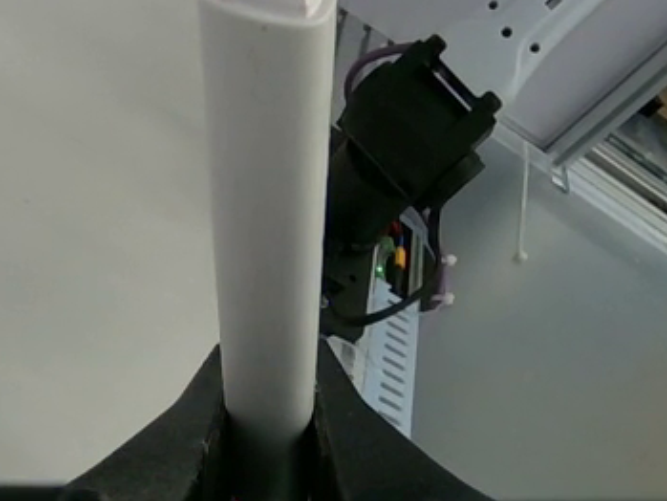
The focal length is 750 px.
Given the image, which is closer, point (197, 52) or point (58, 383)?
point (58, 383)

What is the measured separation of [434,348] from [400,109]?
7.22 inches

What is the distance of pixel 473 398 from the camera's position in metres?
0.535

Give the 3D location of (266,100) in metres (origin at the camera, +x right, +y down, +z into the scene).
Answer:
(-0.007, -0.014, 0.073)

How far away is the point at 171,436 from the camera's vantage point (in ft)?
0.309

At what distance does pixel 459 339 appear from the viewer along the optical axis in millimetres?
566

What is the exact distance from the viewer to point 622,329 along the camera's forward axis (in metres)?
0.712

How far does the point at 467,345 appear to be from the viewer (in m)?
0.566

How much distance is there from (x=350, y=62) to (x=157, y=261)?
0.351 meters

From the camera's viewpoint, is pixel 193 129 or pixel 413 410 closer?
pixel 413 410

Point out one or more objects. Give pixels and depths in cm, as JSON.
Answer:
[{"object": "white pen", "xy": [266, 184], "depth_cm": 7.9}]

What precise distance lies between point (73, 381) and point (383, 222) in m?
0.234

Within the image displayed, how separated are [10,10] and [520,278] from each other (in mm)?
456

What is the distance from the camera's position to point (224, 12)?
0.068 meters

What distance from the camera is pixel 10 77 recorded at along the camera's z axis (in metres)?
0.458

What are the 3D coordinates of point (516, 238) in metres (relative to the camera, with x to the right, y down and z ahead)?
(0.166, -0.011, 0.700)

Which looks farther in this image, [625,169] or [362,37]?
[625,169]

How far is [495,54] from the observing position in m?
0.439
